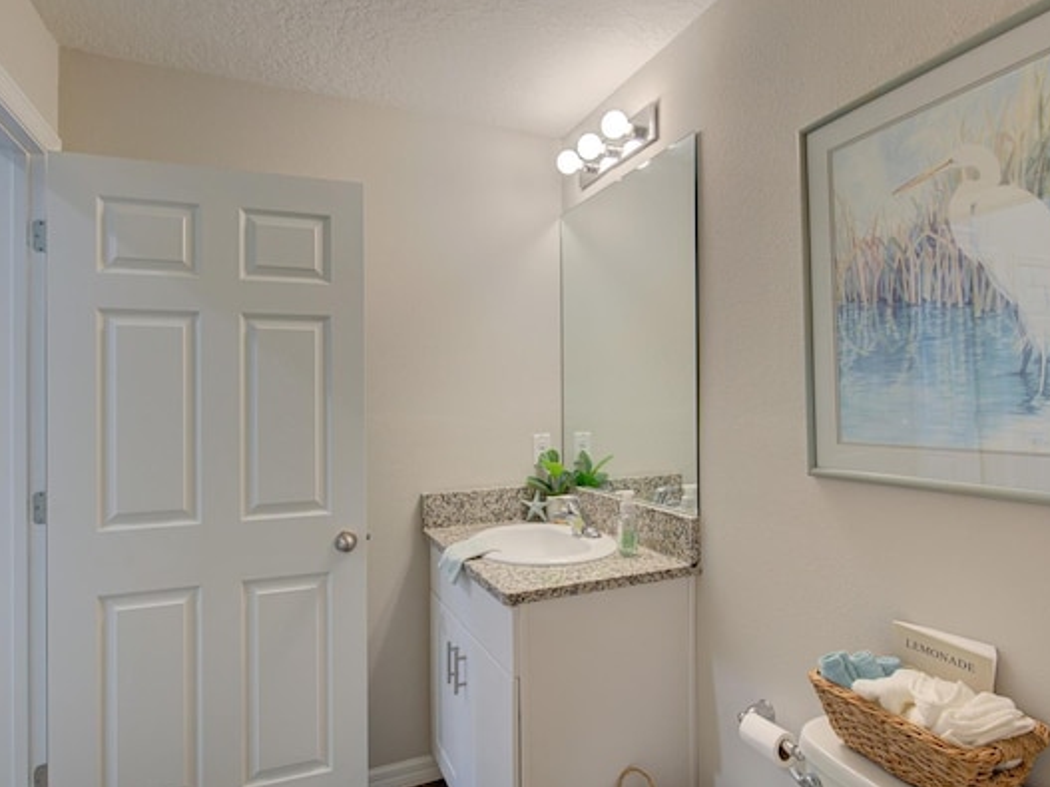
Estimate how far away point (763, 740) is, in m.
1.280
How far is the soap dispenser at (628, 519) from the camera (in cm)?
180.4
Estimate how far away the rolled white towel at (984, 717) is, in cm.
89.1
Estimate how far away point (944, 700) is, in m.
0.961
